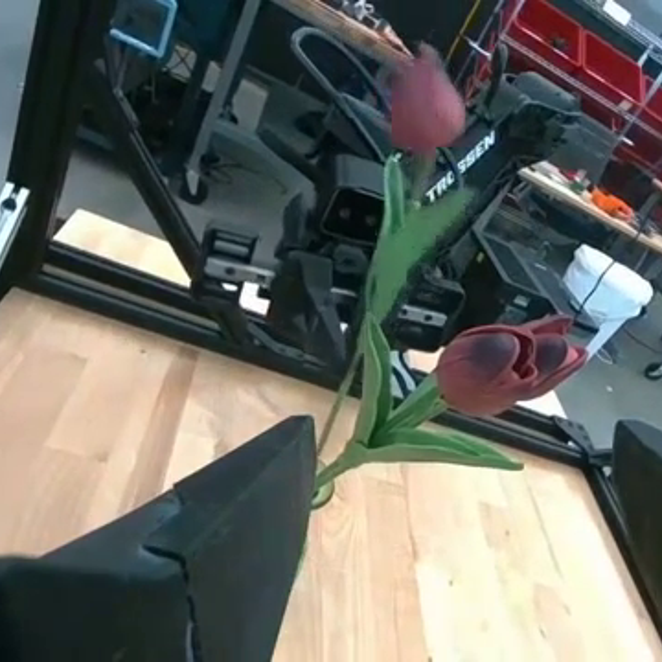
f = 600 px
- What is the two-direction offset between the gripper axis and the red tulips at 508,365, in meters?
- right: 0.026 m, down: 0.033 m
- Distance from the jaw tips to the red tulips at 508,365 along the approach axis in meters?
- approximately 0.107 m
